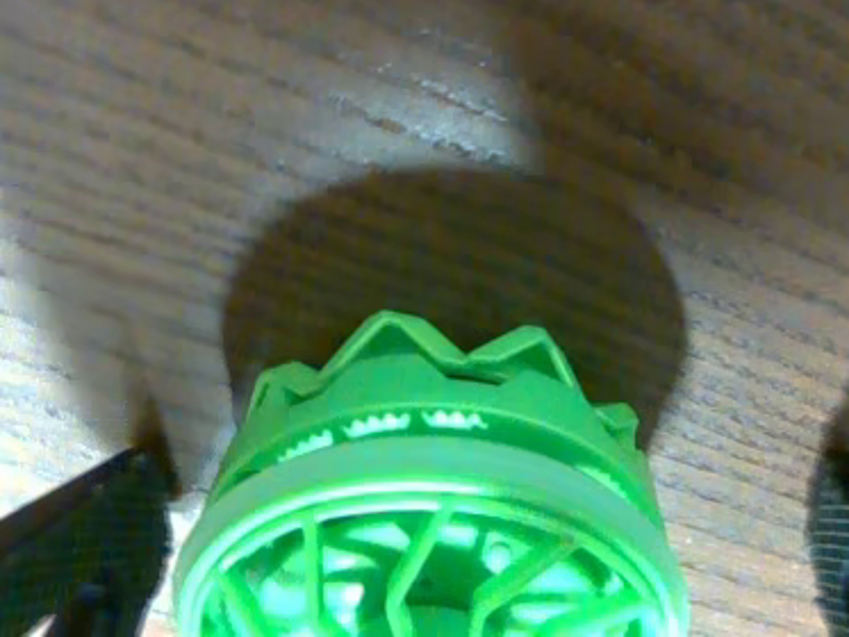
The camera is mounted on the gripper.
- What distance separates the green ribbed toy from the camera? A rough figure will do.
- 6 cm
